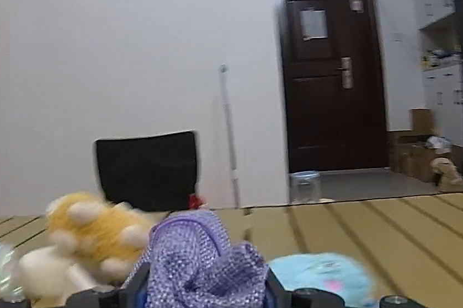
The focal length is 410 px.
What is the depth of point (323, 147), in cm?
398.3
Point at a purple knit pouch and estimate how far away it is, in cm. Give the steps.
Pixel: (205, 297)
Edges: (147, 296), (263, 299)
Size in the image = √((263 - 147)² + (299 - 296)²) = 116 px
True size ≈ 3.3 cm
Depth = focal length · true size / size in the image = 410 · 3.3 / 116 = 11.7 cm
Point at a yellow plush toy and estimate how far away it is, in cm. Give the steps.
Pixel: (95, 232)
Edges: (76, 260), (111, 204)
Size in the image = √((111 - 76)² + (260 - 204)²) = 66 px
True size ≈ 5.9 cm
Depth = focal length · true size / size in the image = 410 · 5.9 / 66 = 36.7 cm
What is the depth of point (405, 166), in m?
3.501
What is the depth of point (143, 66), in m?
1.785
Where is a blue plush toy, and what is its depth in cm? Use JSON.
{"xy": [337, 274], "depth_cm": 24.4}
